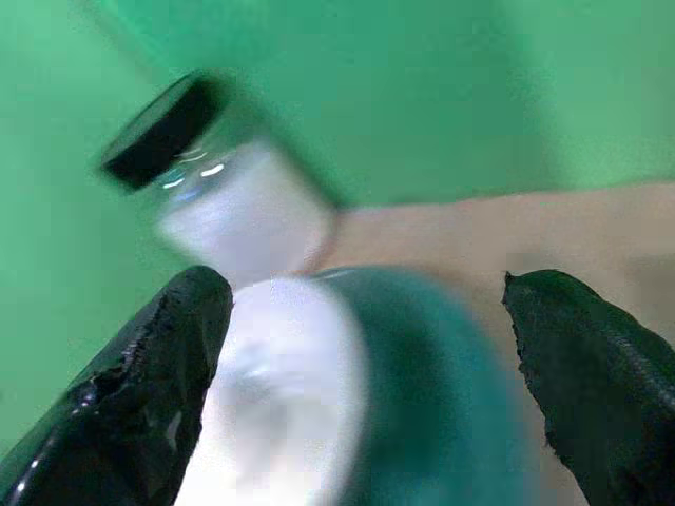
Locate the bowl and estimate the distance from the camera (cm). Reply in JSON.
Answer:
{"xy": [280, 412], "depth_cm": 21.6}

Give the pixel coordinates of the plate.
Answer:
[443,412]

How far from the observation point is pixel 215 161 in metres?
0.286

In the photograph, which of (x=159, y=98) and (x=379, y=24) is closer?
(x=379, y=24)

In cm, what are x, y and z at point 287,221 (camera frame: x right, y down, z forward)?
(-3.6, -2.0, 31.6)

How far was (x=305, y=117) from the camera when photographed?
0.291 meters

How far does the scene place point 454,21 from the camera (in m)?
0.186

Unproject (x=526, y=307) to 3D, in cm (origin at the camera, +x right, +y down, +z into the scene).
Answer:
(4.0, 1.2, 9.1)

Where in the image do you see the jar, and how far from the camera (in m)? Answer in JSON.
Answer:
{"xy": [237, 201], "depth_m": 0.295}

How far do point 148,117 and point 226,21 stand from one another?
8.4 cm

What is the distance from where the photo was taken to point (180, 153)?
27.0 centimetres

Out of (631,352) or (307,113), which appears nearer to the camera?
(631,352)

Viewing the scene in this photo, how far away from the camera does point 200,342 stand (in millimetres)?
82

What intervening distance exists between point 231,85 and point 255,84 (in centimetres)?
2.5

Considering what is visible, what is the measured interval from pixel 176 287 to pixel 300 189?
252 mm

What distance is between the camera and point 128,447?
0.202 ft

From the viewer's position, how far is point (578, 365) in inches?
3.04

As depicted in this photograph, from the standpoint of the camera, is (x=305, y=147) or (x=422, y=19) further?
(x=305, y=147)

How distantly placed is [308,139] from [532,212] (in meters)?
0.158

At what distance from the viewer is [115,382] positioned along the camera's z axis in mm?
62
